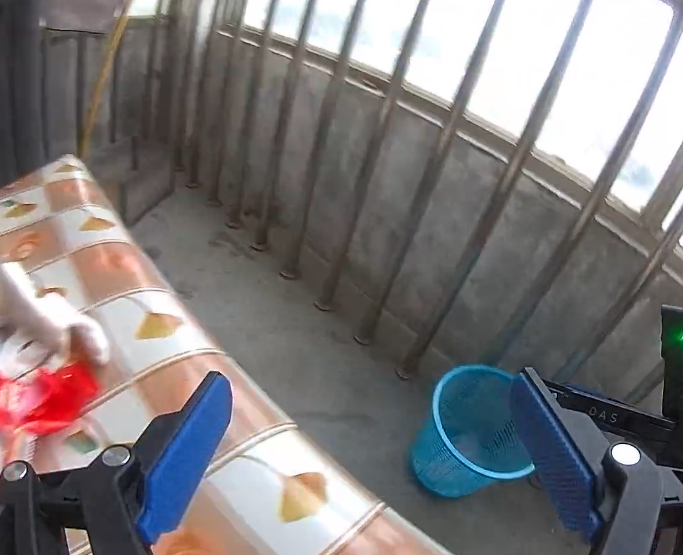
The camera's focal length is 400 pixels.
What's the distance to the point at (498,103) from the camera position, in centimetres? Roughly 66.4 centimetres.
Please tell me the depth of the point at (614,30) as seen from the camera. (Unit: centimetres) Roughly 42.8 centimetres.
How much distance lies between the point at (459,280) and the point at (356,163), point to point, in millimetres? Roughly 429 millimetres.
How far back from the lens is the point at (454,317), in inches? Roughly 39.3 inches.
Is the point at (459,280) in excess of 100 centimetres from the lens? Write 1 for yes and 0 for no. 0
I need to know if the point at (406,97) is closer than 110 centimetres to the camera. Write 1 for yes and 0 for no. 1
